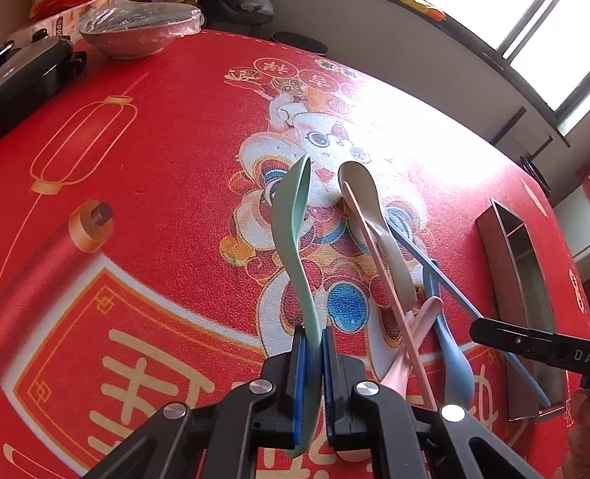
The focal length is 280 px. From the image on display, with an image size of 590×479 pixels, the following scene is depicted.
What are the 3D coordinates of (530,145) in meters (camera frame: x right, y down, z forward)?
(1.421, -0.623, 1.190)

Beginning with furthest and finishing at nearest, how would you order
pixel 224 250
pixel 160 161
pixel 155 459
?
pixel 160 161
pixel 224 250
pixel 155 459

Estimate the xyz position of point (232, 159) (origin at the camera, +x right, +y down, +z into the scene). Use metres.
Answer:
(-0.058, -0.073, 0.246)

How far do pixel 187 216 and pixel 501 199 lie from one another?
1.674 feet

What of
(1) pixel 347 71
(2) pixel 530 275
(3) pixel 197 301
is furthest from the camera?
(1) pixel 347 71

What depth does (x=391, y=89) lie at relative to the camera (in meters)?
0.500

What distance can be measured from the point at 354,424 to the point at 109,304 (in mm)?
161

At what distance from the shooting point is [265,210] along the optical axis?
226mm

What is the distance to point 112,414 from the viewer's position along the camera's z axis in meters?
0.113

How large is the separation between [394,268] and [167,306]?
170mm

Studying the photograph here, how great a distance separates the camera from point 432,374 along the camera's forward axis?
188 mm

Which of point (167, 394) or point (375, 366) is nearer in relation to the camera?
point (167, 394)

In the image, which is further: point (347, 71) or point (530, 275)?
point (347, 71)

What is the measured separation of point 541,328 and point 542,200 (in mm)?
543

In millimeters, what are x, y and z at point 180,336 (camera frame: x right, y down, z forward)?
(-71, 58, 154)

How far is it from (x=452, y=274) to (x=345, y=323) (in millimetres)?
144

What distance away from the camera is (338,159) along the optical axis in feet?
0.966

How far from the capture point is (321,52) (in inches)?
35.26

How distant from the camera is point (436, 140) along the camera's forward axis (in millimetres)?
429

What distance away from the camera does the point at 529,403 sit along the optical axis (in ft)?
0.528

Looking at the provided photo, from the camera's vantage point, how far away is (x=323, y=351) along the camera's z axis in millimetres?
98

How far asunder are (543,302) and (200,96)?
0.502 metres

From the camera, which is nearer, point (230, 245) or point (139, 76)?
point (230, 245)
